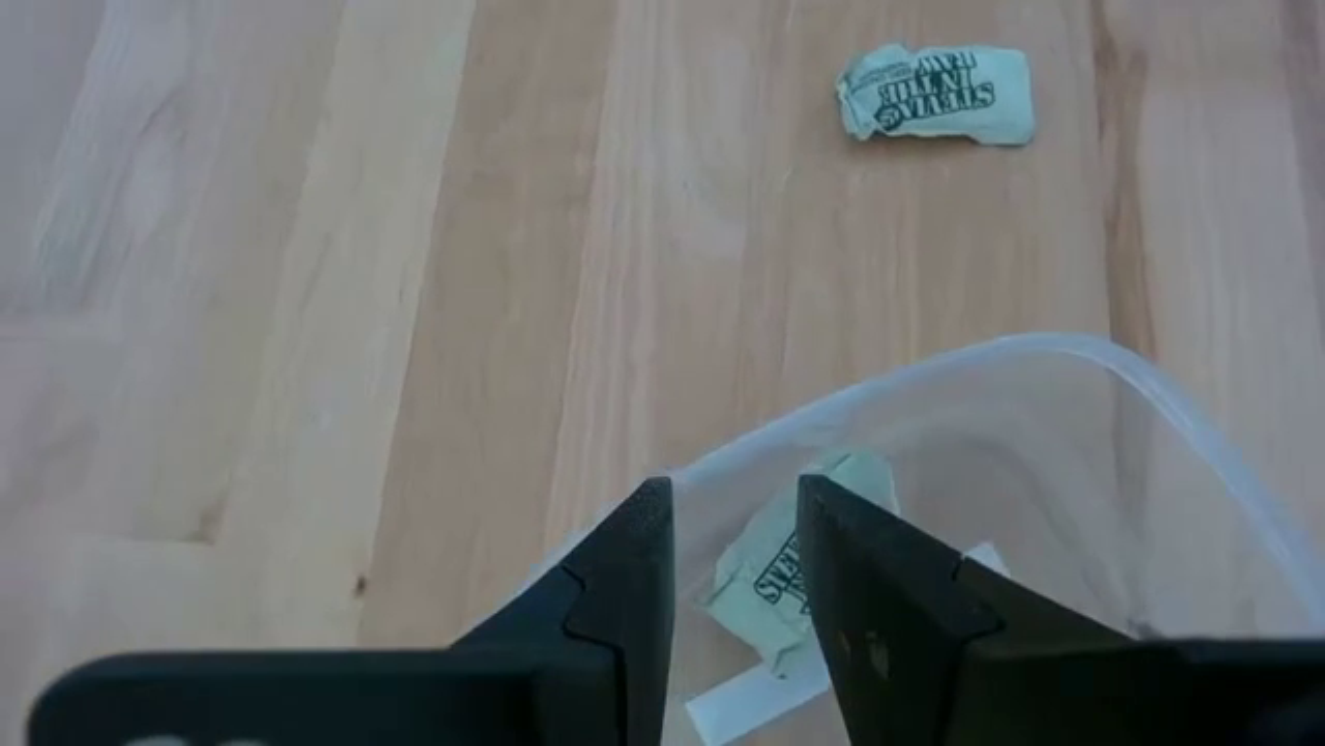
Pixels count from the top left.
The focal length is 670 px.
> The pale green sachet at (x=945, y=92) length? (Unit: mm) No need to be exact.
Approximately 53 millimetres
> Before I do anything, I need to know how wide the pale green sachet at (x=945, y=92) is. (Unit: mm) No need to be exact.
Approximately 24 millimetres
